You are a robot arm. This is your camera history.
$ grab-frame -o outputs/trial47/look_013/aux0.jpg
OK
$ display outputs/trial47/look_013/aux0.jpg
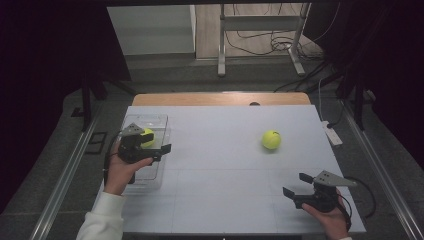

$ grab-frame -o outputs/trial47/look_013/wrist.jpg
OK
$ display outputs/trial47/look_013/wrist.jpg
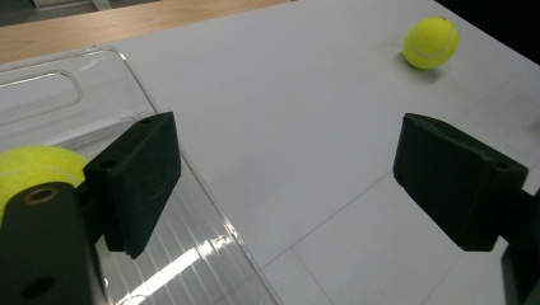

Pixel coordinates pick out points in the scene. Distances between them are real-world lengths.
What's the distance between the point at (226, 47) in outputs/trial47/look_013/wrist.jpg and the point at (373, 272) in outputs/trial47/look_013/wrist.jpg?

About 29cm

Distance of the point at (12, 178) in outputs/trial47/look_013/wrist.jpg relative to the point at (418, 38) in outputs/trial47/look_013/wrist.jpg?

About 43cm

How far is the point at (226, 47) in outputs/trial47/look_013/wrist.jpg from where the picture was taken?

About 35cm

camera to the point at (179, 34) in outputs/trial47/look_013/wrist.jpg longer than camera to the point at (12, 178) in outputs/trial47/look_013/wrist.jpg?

Yes

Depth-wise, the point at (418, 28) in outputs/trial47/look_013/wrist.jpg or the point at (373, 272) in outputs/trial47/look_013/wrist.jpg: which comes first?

The point at (373, 272) in outputs/trial47/look_013/wrist.jpg

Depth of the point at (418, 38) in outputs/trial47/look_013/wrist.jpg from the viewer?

About 36cm

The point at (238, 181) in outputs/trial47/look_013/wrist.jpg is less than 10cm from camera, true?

No

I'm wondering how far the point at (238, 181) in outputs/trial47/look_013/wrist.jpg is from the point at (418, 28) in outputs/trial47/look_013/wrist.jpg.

About 32cm

